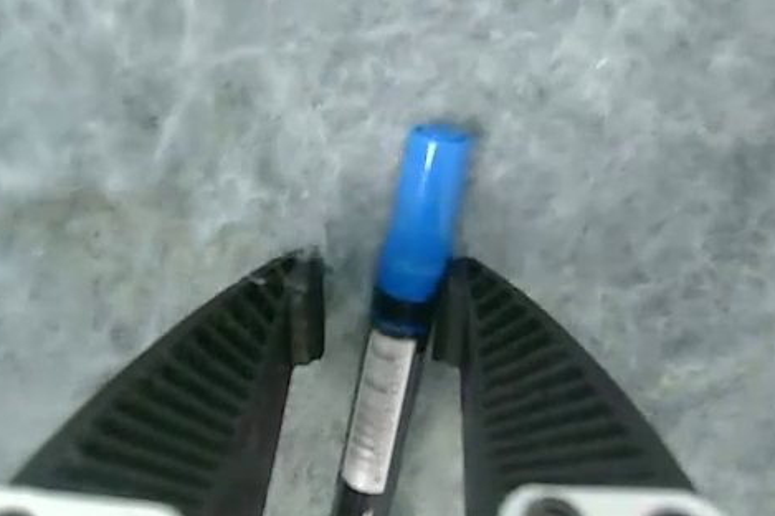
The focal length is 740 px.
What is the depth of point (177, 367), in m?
0.10
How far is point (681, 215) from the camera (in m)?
0.13
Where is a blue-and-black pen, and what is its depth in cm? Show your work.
Pixel: (418, 242)
Opposite edges: (369, 332), (425, 344)
Size in the image = √((425 − 369)² + (344 − 332)²) = 57 px
True size ≈ 1.0 cm
Depth = focal length × true size ÷ size in the image = 740 × 1.0 ÷ 57 = 13.0 cm
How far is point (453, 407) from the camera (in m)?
0.14
